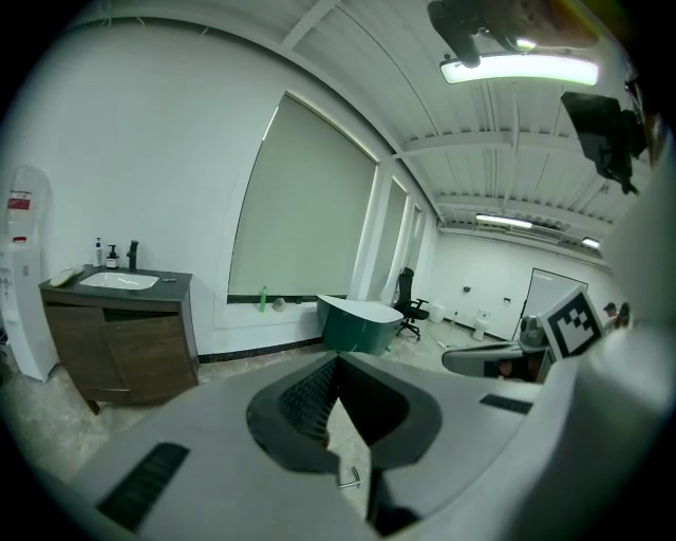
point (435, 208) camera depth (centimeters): 323
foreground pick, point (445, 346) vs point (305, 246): point (305, 246)
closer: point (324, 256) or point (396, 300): point (324, 256)
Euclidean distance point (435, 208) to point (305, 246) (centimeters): 334
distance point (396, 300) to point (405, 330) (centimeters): 62
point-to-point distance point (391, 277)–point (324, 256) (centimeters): 161
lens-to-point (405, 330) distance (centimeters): 281
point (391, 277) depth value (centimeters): 290
